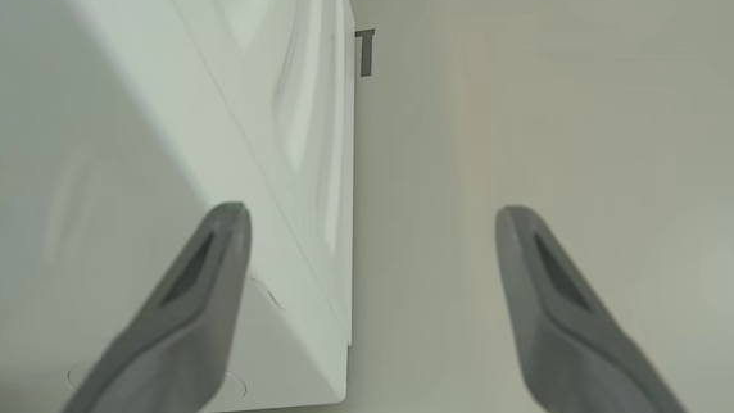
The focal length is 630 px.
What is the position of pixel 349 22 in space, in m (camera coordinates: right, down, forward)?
(-0.020, -0.186, 0.629)

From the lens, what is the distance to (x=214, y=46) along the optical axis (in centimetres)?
26.0

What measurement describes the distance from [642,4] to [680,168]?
0.214m

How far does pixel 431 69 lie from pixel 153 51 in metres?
0.450

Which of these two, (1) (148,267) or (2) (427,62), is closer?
(1) (148,267)

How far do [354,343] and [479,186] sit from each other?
166 mm

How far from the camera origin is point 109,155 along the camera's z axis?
8.51 inches

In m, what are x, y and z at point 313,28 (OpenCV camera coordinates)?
(-0.041, -0.131, 0.458)

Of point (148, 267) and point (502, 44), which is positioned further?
point (502, 44)

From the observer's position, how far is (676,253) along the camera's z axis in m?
0.459

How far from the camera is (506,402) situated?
0.416 meters

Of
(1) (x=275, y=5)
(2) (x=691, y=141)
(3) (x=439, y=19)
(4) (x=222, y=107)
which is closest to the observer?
(4) (x=222, y=107)

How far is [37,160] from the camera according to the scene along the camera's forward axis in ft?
0.711

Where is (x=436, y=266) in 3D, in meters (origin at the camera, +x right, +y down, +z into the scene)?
(0.051, 0.044, 0.488)

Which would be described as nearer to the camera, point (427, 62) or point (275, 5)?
point (275, 5)

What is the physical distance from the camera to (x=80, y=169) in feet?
0.725

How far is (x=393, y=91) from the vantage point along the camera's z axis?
620 millimetres

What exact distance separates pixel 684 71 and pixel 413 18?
10.81 inches

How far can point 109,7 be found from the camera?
7.15 inches

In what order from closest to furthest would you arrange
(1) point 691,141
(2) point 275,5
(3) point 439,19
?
1. (2) point 275,5
2. (1) point 691,141
3. (3) point 439,19

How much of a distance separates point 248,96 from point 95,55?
0.115 meters

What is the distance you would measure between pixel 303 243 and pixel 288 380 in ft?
0.277

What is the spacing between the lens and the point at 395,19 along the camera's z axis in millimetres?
692
